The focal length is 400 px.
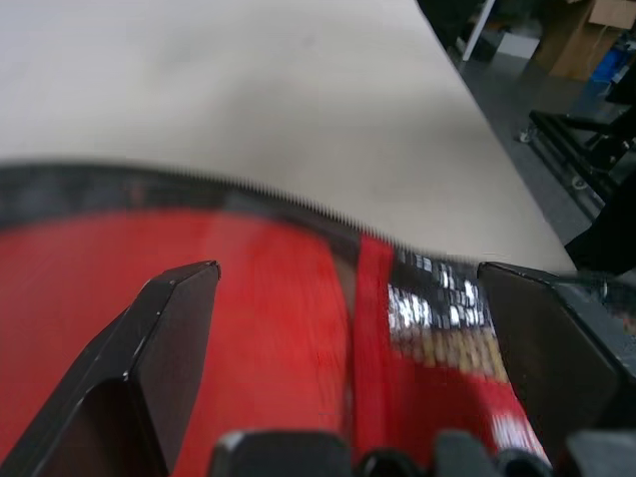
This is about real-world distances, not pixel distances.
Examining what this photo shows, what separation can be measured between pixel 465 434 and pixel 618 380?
0.027 meters

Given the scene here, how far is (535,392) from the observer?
0.252ft

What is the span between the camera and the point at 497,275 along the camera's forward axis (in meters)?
0.096

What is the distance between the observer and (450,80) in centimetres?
33.8

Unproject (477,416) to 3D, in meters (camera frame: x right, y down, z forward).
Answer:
(0.041, 0.046, 0.100)

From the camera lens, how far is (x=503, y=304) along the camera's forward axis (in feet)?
0.300

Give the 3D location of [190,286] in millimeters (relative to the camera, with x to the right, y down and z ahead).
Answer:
(-27, 10, 83)

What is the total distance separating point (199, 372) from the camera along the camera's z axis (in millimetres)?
85

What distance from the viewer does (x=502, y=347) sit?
0.092 meters

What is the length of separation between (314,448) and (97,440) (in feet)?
0.106

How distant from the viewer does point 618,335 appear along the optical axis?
64mm

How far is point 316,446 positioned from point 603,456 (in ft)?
0.122

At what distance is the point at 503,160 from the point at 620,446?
232 mm

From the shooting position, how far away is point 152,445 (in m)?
0.063

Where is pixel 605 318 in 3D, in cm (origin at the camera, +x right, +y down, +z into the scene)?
(5.0, 1.4, 6.7)

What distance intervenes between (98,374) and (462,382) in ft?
0.300

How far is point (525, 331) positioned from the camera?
8.1 centimetres

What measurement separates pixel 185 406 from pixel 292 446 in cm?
3.4
